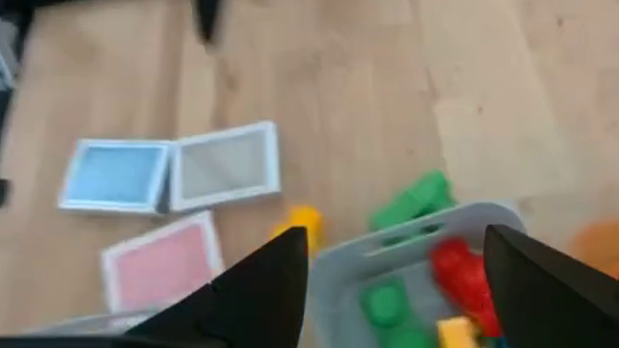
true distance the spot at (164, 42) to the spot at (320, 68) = 17.2 centimeters
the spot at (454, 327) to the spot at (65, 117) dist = 41.0 centimeters
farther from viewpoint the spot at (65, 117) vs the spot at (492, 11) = the spot at (65, 117)
